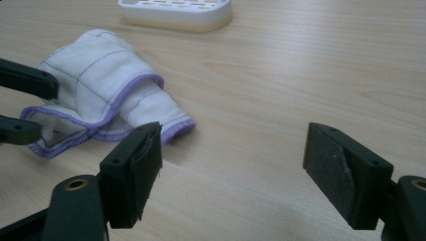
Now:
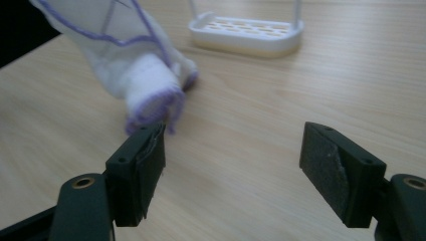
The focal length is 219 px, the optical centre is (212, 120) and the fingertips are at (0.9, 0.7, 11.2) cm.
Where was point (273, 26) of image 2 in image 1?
[205, 0]
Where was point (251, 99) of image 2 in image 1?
[181, 74]
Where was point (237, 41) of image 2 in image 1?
[169, 16]
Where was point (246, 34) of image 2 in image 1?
[177, 8]
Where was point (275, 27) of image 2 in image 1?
[207, 1]
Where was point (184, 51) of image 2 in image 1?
[116, 29]
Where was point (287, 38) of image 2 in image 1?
[217, 10]
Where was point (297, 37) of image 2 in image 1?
[227, 10]
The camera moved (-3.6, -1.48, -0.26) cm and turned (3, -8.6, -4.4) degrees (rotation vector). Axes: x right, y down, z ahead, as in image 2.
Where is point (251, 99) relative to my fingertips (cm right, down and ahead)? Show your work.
Match in image 1: (181, 74)
Lens distortion: small
With the camera's turn undone = (181, 74) rotated by (-3, 8.6, 4.4) degrees = (217, 85)
Disparity in x = 217 - 251 = -34 px
Pixels from centre = 217 - 212 = 5 px
Depth = (focal length · move right - pixels from centre · move ahead) / disparity = (219 · (-3.6) - 5 · (-0.26)) / (-34) = (-788.4 - (-1.3)) / (-34) = -787.1 / (-34) = 23.2 cm
Right of the camera = (x - centre x) · depth / focal length = (251 - 212) · 23.2 / 219 = 4.1 cm
Down from the camera = (y - centre y) · depth / focal length = (99 - 120) · 23.2 / 219 = -2.2 cm
Offset = (right, down, depth) - fingertips = (4.1, -2.2, 23.2) - (0.9, 0.7, 11.2) = (3.2, -2.9, 12.0) cm
Would closing now pinch that exact spot? no
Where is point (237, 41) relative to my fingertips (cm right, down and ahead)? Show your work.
Match in image 1: (169, 16)
Lens distortion: small
With the camera's turn undone = (169, 16) rotated by (-3, 8.6, 4.4) degrees = (210, 30)
Disparity in x = 210 - 237 = -27 px
Pixels from centre = 210 - 212 = -2 px
Depth = (focal length · move right - pixels from centre · move ahead) / disparity = (219 · (-3.6) - (-2) · (-0.26)) / (-27) = (-788.4 - 0.52) / (-27) = -788.92 / (-27) = 29.2 cm
Right of the camera = (x - centre x) · depth / focal length = (237 - 212) · 29.2 / 219 = 3.3 cm
Down from the camera = (y - centre y) · depth / focal length = (41 - 120) · 29.2 / 219 = -10.5 cm
Offset = (right, down, depth) - fingertips = (3.3, -10.5, 29.2) - (0.9, 0.7, 11.2) = (2.4, -11.2, 18.0) cm
Would closing now pinch that exact spot? no
